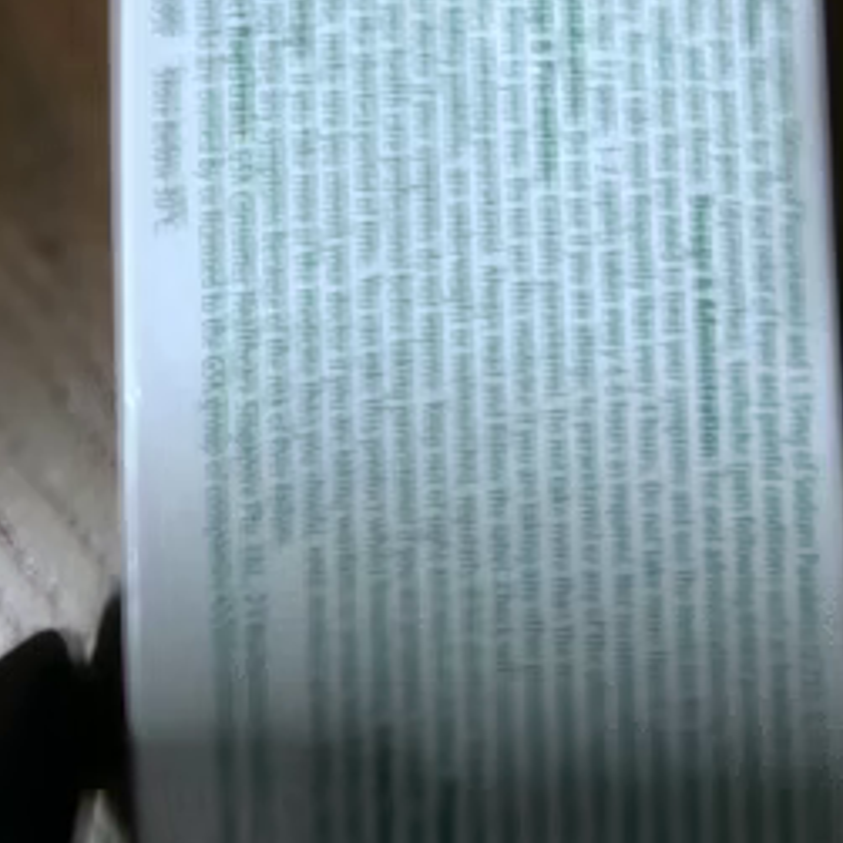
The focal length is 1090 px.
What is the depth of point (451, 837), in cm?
7.7
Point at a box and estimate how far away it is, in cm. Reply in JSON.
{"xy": [492, 616], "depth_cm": 7.7}
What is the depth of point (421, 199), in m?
0.079
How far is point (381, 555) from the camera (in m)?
0.077
